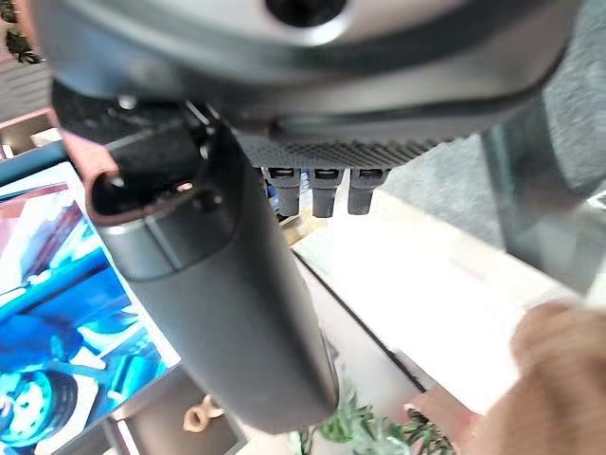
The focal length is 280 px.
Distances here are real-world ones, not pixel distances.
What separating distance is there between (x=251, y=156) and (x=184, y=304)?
0.049 m

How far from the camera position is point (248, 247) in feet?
0.207

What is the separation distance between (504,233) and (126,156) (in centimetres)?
39.0

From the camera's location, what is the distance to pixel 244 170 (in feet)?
0.200

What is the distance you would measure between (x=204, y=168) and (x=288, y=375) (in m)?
0.063

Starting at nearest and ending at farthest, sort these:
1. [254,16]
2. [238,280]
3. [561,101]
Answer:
[254,16], [238,280], [561,101]

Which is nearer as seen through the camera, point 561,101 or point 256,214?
point 256,214

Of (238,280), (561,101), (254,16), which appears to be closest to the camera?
(254,16)

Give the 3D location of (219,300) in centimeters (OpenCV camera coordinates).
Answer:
(-1.8, 1.3, 6.2)

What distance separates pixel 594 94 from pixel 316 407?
319 mm

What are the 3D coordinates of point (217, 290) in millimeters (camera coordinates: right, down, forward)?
(-18, 11, 61)

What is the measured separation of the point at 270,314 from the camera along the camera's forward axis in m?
0.072

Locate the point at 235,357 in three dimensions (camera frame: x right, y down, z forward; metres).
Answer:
(-0.016, 0.030, 0.072)

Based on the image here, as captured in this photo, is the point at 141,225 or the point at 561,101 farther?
the point at 561,101

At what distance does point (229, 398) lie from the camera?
8.2 cm

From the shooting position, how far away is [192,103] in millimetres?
52

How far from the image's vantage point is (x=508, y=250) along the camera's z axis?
1.110 feet

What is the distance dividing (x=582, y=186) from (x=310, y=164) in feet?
1.029

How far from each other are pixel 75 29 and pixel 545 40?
0.068 m

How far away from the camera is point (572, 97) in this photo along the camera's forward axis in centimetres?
23.7

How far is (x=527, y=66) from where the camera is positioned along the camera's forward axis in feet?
0.148

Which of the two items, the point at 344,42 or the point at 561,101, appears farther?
the point at 561,101

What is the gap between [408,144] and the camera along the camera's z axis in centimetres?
7.1
